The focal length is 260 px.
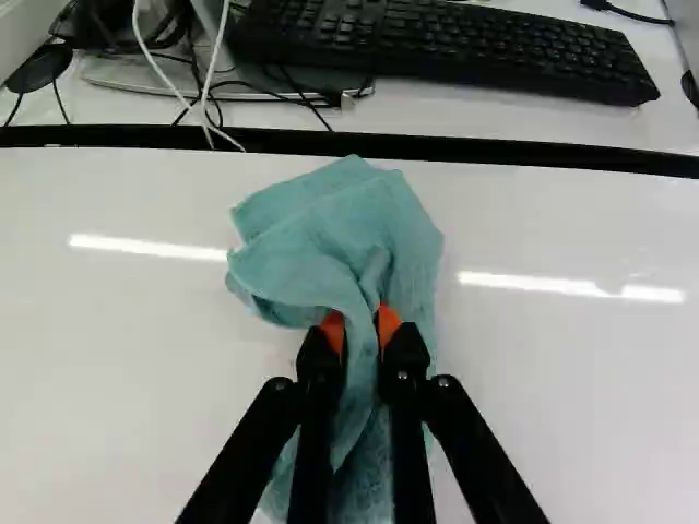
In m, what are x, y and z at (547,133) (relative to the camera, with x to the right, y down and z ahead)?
(0.194, -0.142, 0.266)

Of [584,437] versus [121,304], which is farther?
[121,304]

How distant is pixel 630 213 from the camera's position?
24.1cm

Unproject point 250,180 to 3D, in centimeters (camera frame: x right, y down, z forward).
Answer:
(-10.6, -8.9, 25.3)

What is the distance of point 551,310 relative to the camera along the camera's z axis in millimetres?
213

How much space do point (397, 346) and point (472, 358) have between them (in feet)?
0.351

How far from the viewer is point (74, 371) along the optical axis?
19.9 cm

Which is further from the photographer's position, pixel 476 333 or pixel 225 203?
pixel 225 203

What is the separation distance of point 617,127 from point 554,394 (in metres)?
0.287

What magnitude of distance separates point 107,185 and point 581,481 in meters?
0.473

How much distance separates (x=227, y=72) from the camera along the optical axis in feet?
0.914

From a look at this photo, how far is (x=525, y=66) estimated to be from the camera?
0.846ft

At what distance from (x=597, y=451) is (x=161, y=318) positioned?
347 mm

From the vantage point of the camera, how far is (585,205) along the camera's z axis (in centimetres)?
24.4

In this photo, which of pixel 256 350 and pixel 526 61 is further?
pixel 526 61

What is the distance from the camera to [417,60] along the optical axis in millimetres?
260

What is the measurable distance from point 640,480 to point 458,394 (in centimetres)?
19.1

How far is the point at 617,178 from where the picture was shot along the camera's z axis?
0.253 m

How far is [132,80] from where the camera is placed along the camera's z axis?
27.9 cm

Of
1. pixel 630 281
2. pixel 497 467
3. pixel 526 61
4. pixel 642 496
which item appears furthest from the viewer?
pixel 526 61

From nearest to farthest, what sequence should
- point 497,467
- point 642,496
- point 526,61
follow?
point 497,467, point 642,496, point 526,61

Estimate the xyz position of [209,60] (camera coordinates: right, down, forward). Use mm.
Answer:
(-156, -220, 266)

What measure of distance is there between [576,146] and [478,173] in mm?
108
